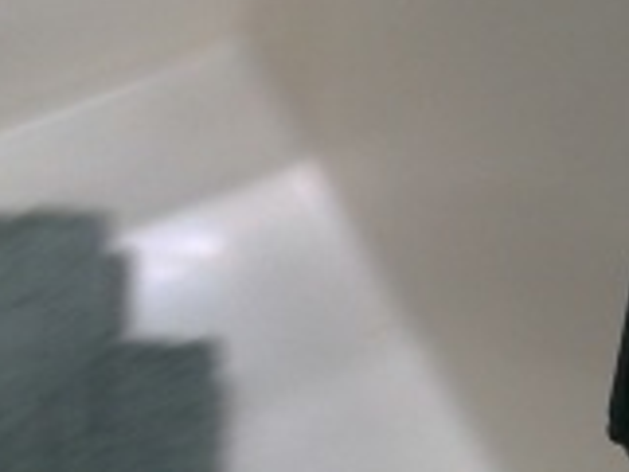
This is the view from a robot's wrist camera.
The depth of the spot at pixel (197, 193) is 25.7 cm.
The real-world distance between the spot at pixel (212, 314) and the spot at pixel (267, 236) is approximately 3.0 cm.
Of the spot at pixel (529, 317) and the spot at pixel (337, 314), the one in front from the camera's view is the spot at pixel (529, 317).
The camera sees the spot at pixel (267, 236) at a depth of 25.6 cm.
